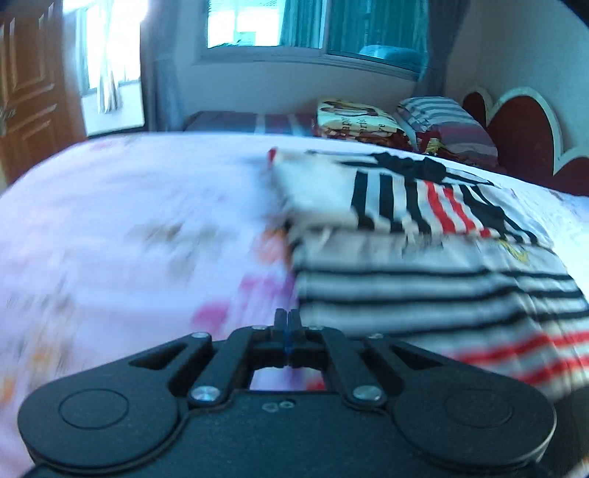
Input: What depth would a depth sensor at the camera report for pixel (134, 138)?
Output: approximately 0.48 meters
Input: Pixel (268, 140) is how far from the camera?
Output: approximately 0.48 meters
Input: Is it the case that pixel (444, 156) lies farther from the camera than pixel (429, 92)? Write 1 for yes and 0 for no.
Output: 0
Input: Tell me the distance between the camera and pixel (318, 192).
Output: approximately 0.33 meters
Input: In this picture, how far from the camera is pixel (330, 136)?
Output: approximately 1.24 meters
Input: How far is pixel (268, 140) to pixel (134, 138)?
Output: approximately 0.29 meters
Input: Tell me how far into the scene pixel (509, 169) sits, measured from the camera.
Output: approximately 1.25 meters
